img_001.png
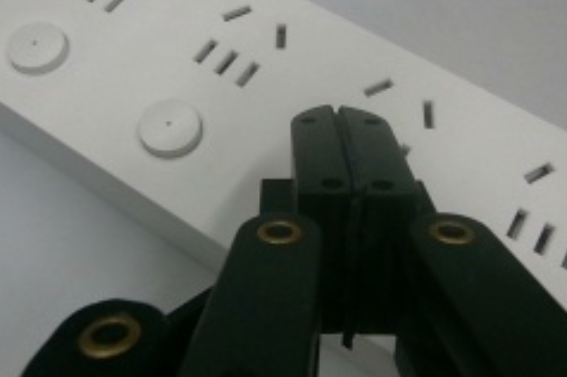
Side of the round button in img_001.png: left.
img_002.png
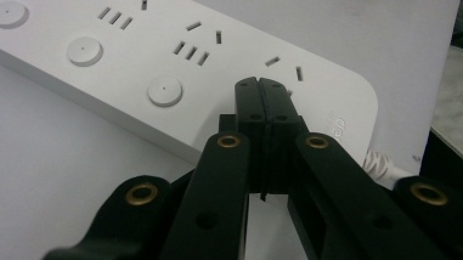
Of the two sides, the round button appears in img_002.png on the left.
